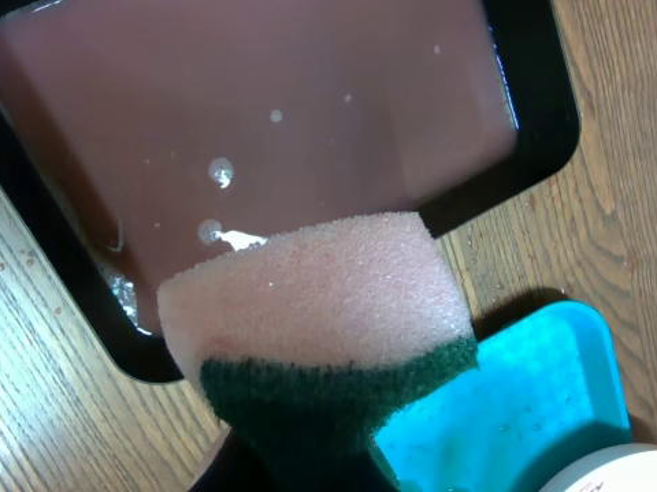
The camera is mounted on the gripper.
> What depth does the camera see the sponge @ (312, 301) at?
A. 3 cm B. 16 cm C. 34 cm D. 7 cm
D.
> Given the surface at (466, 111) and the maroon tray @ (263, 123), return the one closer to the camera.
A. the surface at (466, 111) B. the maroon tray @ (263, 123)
B.
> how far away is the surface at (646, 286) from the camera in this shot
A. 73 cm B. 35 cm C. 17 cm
B.
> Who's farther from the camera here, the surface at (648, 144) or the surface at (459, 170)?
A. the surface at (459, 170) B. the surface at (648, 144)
B.
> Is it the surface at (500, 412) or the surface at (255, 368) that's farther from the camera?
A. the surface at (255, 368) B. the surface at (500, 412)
B.
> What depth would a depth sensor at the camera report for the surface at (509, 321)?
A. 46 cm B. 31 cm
B.
